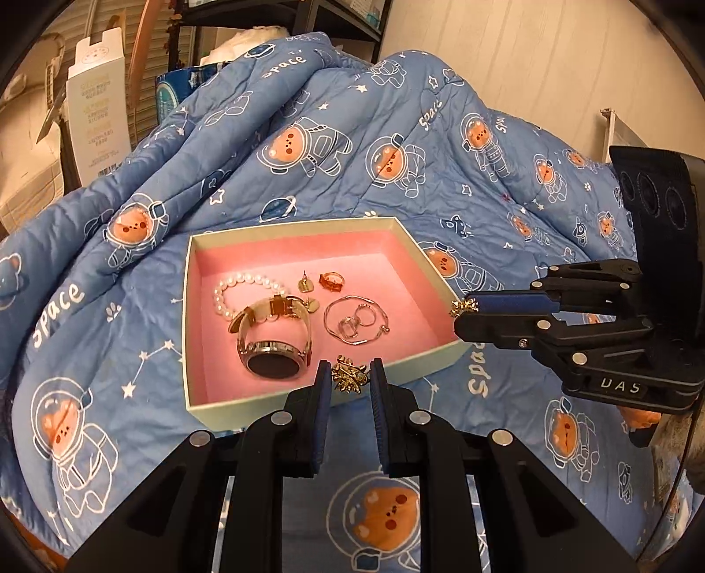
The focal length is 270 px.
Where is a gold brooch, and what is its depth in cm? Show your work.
Location: (348, 374)
Opposite edges: (343, 392), (354, 364)
Size in the image = sqrt((354 - 343)^2 + (392 - 364)^2) = 30 px
Actual size: about 1.5 cm
Depth = focal length * actual size / size in the image = 270 * 1.5 / 30 = 13.5 cm
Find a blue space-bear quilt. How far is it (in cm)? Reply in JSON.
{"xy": [352, 154], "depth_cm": 31.5}
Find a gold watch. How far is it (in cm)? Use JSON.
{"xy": [273, 347], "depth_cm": 15.6}
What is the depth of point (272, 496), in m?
0.048
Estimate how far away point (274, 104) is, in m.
0.269
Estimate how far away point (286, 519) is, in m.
0.115
